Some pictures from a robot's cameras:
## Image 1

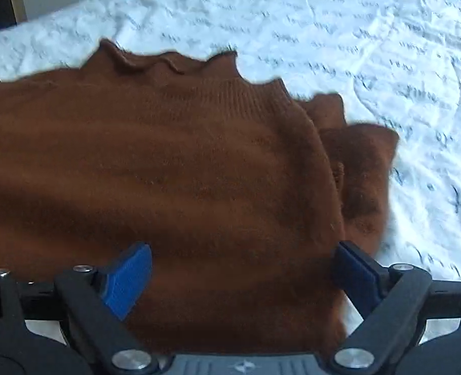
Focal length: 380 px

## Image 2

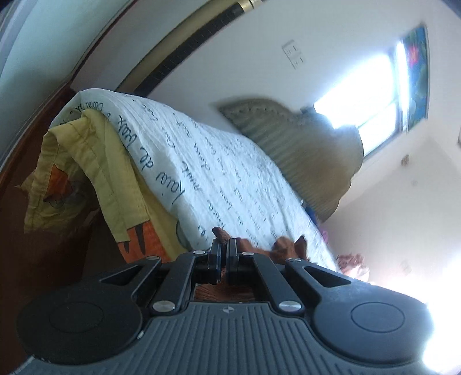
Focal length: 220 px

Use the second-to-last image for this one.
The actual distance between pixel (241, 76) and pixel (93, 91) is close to 14.4 cm.
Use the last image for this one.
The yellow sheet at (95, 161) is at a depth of 24.1 cm.
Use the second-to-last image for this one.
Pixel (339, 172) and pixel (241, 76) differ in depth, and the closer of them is pixel (339, 172).
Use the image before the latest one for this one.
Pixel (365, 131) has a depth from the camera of 22.9 cm.
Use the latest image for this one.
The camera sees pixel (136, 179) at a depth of 22.7 cm.
